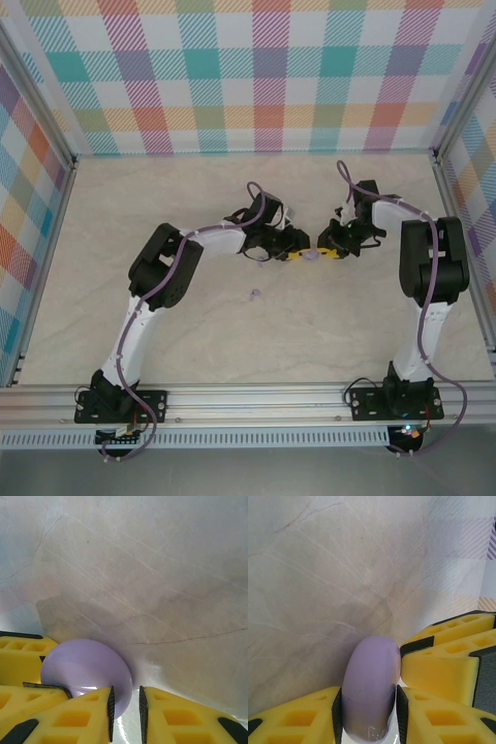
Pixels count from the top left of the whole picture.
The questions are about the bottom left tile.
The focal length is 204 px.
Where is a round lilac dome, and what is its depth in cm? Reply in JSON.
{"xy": [84, 669], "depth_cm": 9.3}
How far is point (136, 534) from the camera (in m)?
0.072
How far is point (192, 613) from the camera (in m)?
0.073
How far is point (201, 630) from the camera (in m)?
0.074
